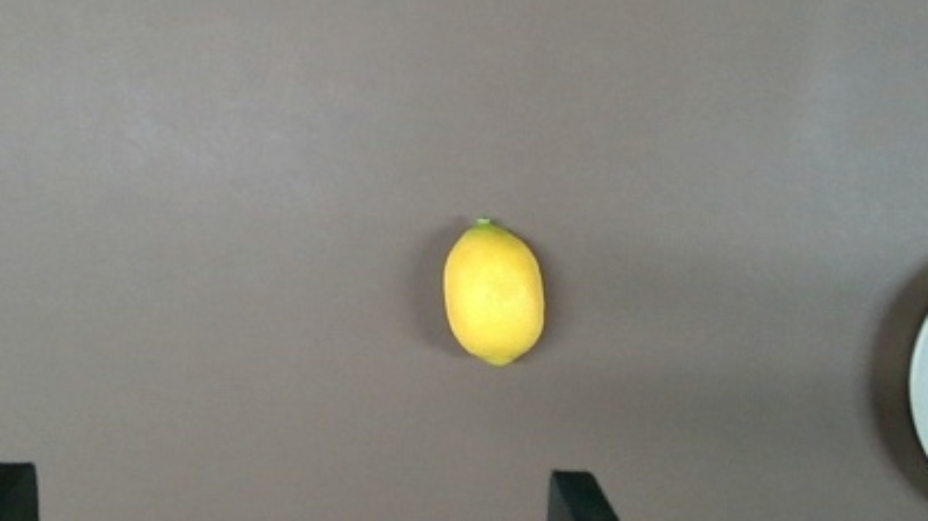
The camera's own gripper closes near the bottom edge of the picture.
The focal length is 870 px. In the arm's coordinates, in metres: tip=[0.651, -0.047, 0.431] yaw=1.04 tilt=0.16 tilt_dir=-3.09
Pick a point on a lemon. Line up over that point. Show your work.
Lemon: pixel (493, 294)
Spot straight below the gripper: (394, 305)
Gap right in the picture ≈ 0.064 m
Gap up in the picture ≈ 0.011 m
Picture right, in the arm's axes = (cos(yaw), sin(yaw)) = (cos(1.04), sin(1.04)) = (0.506, 0.862)
Picture up, in the arm's axes = (-sin(yaw), cos(yaw)) = (-0.862, 0.506)
Move = gap right * picture right + gap up * picture up = 0.064 * (0.506, 0.862) + 0.011 * (-0.862, 0.506) = (0.023, 0.061) m
Goal = tip + move = (0.651, -0.047) + (0.023, 0.061) = (0.674, 0.014) m
Length of the move = sqrt(0.023^2 + 0.061^2) = 0.065 m
Lined up before moving (within 0.02 m)? 0.065 >= 0.02, so no
